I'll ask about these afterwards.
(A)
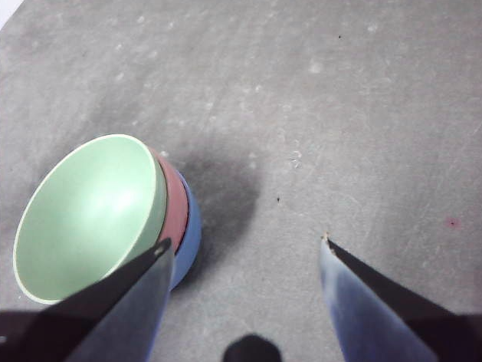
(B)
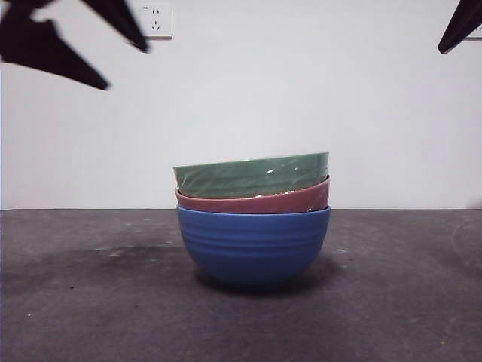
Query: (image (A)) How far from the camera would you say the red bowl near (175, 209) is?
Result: 280 millimetres.
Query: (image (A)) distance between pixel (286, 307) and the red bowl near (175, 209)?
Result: 135 millimetres.
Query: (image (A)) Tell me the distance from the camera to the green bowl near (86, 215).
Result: 355 millimetres.
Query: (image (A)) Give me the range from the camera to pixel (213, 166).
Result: 412 millimetres.
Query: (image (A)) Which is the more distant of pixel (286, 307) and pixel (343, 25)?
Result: Pixel (343, 25).
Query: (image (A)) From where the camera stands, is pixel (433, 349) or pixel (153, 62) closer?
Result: Pixel (433, 349).
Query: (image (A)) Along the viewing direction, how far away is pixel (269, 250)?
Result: 340 millimetres.
